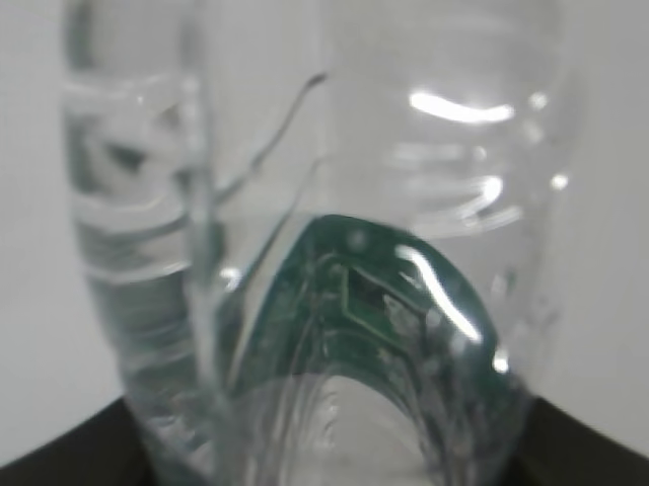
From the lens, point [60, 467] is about 62mm away.
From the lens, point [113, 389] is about 396mm away.
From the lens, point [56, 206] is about 319mm away.
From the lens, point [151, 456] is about 66mm away.
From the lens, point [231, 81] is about 323mm away.
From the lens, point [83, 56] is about 317mm away.
